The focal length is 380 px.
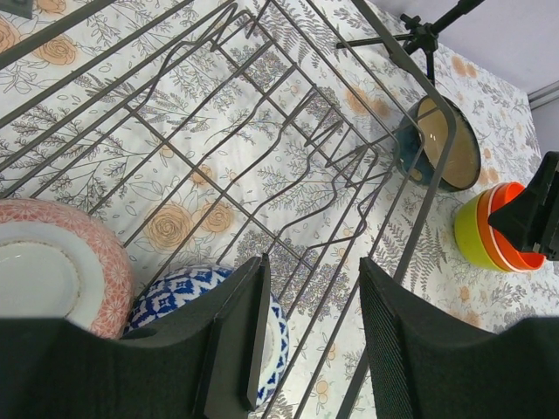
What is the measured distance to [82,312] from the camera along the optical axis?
204 mm

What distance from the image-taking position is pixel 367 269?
12.3cm

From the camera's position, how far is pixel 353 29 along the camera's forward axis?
1.654 feet

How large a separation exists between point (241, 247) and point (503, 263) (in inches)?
12.84

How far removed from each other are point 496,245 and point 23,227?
1.500ft

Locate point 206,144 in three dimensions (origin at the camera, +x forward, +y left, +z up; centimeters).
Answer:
(34.8, 6.5, 5.9)

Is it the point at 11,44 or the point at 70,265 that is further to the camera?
the point at 11,44

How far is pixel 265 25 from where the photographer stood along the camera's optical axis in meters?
0.42

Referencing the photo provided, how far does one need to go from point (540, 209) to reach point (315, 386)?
0.27m

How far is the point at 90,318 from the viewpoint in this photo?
0.21 meters

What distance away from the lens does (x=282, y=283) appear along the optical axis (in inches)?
13.80

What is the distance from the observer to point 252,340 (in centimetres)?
10.9

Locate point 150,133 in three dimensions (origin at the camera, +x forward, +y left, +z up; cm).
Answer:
(32.5, 10.6, 6.3)

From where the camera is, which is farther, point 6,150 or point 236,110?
point 236,110

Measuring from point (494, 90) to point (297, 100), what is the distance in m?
0.49

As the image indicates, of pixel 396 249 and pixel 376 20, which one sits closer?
pixel 376 20

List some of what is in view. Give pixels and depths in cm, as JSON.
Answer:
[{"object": "blue-and-white bowl", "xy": [181, 292], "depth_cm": 24.4}, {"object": "pink speckled bowl", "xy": [24, 263], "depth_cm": 19.0}, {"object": "yellow-green bowl", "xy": [469, 236], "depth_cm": 46.6}]

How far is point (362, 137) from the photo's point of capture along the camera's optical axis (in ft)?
1.39
